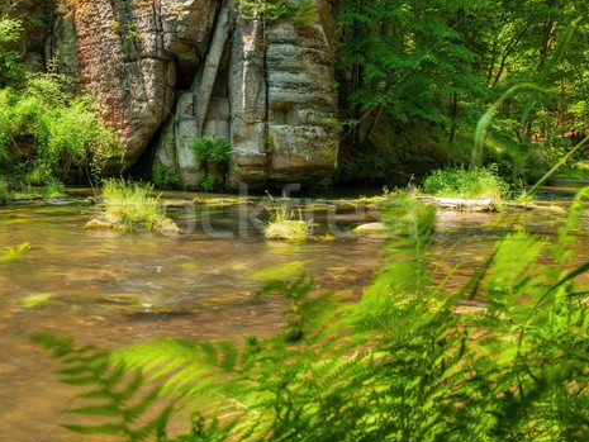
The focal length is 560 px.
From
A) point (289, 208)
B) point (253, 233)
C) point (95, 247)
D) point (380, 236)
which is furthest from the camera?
point (289, 208)

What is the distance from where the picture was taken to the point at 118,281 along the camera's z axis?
5574 millimetres

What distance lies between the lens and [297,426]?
973mm

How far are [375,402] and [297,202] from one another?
41.0 feet

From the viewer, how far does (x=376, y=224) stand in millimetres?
9576

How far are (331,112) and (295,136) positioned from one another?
1.51 m

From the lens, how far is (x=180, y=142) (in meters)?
16.3

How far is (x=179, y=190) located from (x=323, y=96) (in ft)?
16.1

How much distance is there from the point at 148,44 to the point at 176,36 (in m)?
0.94

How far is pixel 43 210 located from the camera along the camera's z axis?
34.9ft

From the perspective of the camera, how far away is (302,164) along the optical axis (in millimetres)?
15381

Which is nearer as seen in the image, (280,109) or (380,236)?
(380,236)

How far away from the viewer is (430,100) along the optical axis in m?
18.9

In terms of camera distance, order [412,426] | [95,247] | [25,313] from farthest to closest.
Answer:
[95,247] > [25,313] > [412,426]

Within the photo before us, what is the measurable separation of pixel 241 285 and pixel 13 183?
11.2 metres

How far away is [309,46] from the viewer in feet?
51.4

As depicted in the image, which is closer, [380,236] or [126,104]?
[380,236]

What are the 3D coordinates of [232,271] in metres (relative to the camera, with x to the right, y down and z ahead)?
(-0.69, 0.56, 6.20)

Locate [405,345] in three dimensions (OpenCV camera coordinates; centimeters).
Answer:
(21, 23, 106)

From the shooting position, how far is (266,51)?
1535 centimetres

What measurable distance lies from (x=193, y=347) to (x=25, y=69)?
1877 cm

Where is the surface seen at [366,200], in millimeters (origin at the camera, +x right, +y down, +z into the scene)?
(1762, -499, 13896)

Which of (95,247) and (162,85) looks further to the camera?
(162,85)
